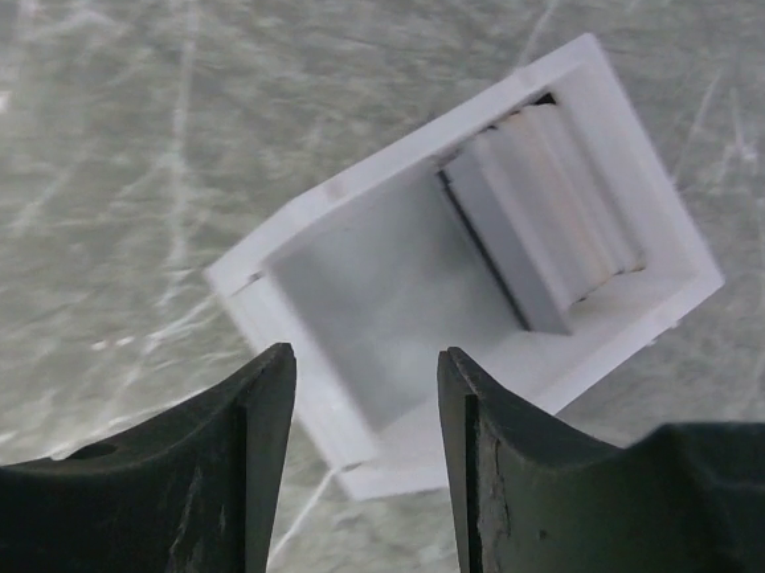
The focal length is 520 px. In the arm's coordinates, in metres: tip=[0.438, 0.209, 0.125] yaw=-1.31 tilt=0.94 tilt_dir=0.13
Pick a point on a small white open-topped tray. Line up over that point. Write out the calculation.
Small white open-topped tray: pixel (363, 283)
Where the gripper would land: (338, 334)
Offset right in the picture ≈ 0.012 m
Offset up in the picture ≈ 0.025 m
Picture right, in the arm's axes = (cos(yaw), sin(yaw)) = (cos(-1.31), sin(-1.31)) = (0.258, -0.966)
Picture up, in the arm's axes = (-sin(yaw), cos(yaw)) = (0.966, 0.258)
Move = offset right × picture right + offset up × picture up = 0.012 × (0.258, -0.966) + 0.025 × (0.966, 0.258) = (0.027, -0.005) m
New position = tip + move = (0.438, 0.209) + (0.027, -0.005) = (0.465, 0.204) m
Length of the move = √(0.027² + (-0.005)²) = 0.027 m
Lined up to begin with (within 0.02 m)? 0.027 ≥ 0.02, so no
